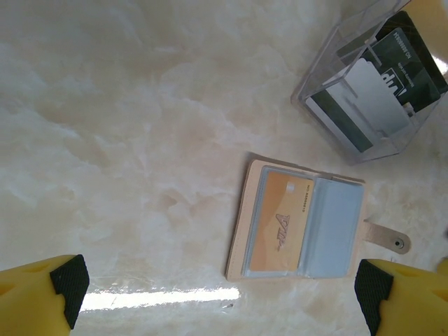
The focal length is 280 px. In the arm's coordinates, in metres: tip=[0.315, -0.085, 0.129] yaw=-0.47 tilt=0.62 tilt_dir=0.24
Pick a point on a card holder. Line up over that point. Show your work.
Card holder: at (239, 231)
Spot straight below the gripper: (143, 208)
Gap right in the image: about 0.077 m
Gap up in the image: about -0.025 m
Image right, in the arm's axes = (cos(yaw), sin(yaw)) = (cos(-0.47), sin(-0.47)) = (0.892, -0.453)
Image up, in the arm's axes = (-sin(yaw), cos(yaw)) = (0.453, 0.892)
Move = gap right * image right + gap up * image up = 0.077 * (0.892, -0.453) + (-0.025) * (0.453, 0.892) = (0.057, -0.057) m
Target = tip + move = (0.315, -0.085) + (0.057, -0.057) = (0.372, -0.142) m
Distance to move = sqrt(0.057^2 + (-0.057)^2) = 0.081 m
Lined up to begin with (within 0.02 m)? 0.081 >= 0.02, so no
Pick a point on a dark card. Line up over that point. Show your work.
Dark card: at (413, 63)
Spot straight below the gripper: (143, 208)
Gap right in the image: about 0.210 m
Gap up in the image: about 0.116 m
Image right, in the arm's axes = (cos(yaw), sin(yaw)) = (cos(-0.47), sin(-0.47)) = (0.892, -0.453)
Image up, in the arm's axes = (-sin(yaw), cos(yaw)) = (0.453, 0.892)
Move = gap right * image right + gap up * image up = 0.210 * (0.892, -0.453) + 0.116 * (0.453, 0.892) = (0.240, 0.008) m
Target = tip + move = (0.315, -0.085) + (0.240, 0.008) = (0.555, -0.077) m
Distance to move = sqrt(0.240^2 + 0.008^2) = 0.240 m
Lined up to begin with (within 0.02 m)? 0.240 >= 0.02, so no
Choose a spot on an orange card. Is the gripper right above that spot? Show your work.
Orange card: at (280, 225)
Spot straight below the gripper: (143, 208)
Gap right in the image: about 0.115 m
Gap up in the image: about -0.023 m
Image right, in the arm's axes = (cos(yaw), sin(yaw)) = (cos(-0.47), sin(-0.47)) = (0.892, -0.453)
Image up, in the arm's axes = (-sin(yaw), cos(yaw)) = (0.453, 0.892)
Move = gap right * image right + gap up * image up = 0.115 * (0.892, -0.453) + (-0.023) * (0.453, 0.892) = (0.092, -0.073) m
Target = tip + move = (0.315, -0.085) + (0.092, -0.073) = (0.407, -0.158) m
Distance to move = sqrt(0.092^2 + (-0.073)^2) = 0.117 m
Lined up (within 0.02 m)? 0.117 >= 0.02, so no
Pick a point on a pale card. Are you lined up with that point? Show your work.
Pale card: at (375, 94)
Spot straight below the gripper: (143, 208)
Gap right in the image: about 0.183 m
Gap up in the image: about 0.090 m
Image right, in the arm's axes = (cos(yaw), sin(yaw)) = (cos(-0.47), sin(-0.47)) = (0.892, -0.453)
Image up, in the arm's axes = (-sin(yaw), cos(yaw)) = (0.453, 0.892)
Move = gap right * image right + gap up * image up = 0.183 * (0.892, -0.453) + 0.090 * (0.453, 0.892) = (0.204, -0.003) m
Target = tip + move = (0.315, -0.085) + (0.204, -0.003) = (0.519, -0.088) m
Distance to move = sqrt(0.204^2 + (-0.003)^2) = 0.204 m
Lined up (within 0.02 m)? 0.204 >= 0.02, so no
